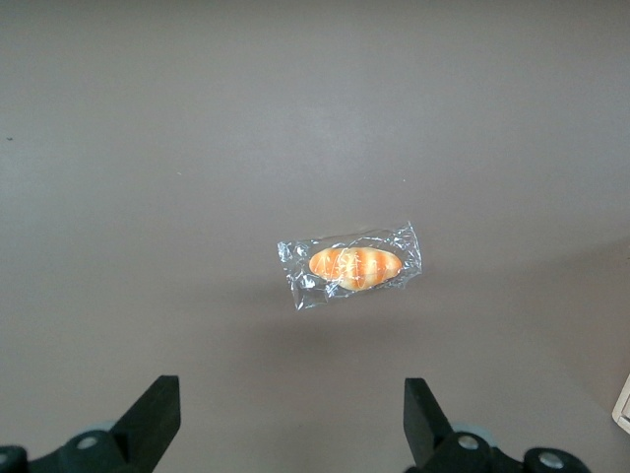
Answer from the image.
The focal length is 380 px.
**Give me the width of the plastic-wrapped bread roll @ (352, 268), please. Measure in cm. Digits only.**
6.2

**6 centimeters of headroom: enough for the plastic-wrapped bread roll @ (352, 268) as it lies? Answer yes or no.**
Yes.

